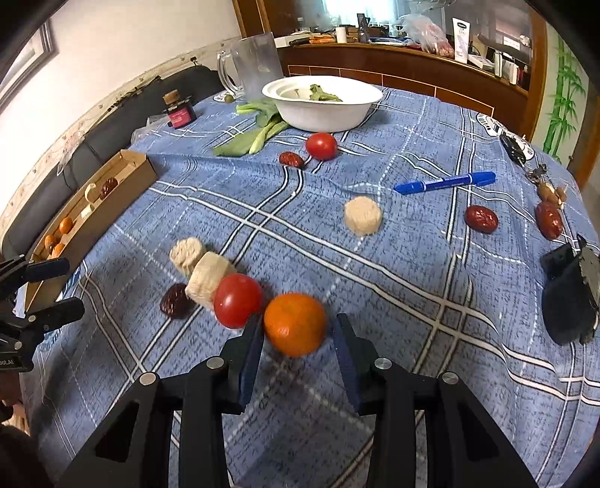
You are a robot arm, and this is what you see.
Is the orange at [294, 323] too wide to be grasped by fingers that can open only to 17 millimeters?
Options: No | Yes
Yes
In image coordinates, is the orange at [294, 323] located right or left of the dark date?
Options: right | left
right
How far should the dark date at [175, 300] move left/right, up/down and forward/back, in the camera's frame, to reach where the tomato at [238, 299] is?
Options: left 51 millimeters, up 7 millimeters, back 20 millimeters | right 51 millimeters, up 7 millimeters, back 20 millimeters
right 51 millimeters, up 7 millimeters, back 20 millimeters
